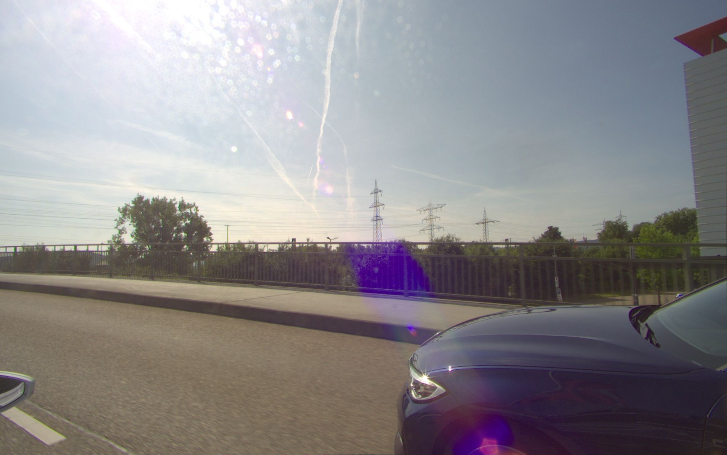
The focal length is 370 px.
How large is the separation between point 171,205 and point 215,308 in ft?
208

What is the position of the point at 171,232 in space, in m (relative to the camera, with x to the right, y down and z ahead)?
(-33.05, -0.33, 63.80)

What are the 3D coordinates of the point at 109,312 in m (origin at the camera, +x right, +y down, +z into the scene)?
(-5.24, 1.54, 7.67)

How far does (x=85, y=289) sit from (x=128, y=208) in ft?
224

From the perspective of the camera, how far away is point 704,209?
40.8 meters

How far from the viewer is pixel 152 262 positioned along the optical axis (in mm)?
13179

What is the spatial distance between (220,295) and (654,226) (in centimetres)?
5820

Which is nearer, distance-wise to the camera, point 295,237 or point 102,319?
point 102,319

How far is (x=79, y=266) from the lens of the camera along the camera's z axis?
1546cm

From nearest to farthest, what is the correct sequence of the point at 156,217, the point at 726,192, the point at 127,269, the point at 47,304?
the point at 47,304 → the point at 127,269 → the point at 726,192 → the point at 156,217

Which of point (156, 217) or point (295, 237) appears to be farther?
point (156, 217)

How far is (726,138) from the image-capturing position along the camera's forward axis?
1561 inches

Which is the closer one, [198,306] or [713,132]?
[198,306]

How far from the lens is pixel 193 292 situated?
29.3ft

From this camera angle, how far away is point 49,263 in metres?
16.5

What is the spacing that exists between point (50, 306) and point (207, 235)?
208 feet

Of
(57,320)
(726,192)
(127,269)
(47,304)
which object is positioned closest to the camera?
(57,320)

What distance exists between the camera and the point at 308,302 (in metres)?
7.50

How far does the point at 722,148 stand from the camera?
3986 centimetres

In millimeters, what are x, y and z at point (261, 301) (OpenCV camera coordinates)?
(-2105, 1319, 7636)

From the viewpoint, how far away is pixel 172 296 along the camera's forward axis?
8153mm

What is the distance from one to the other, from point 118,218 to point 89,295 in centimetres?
6667

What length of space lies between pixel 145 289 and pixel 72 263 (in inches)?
359
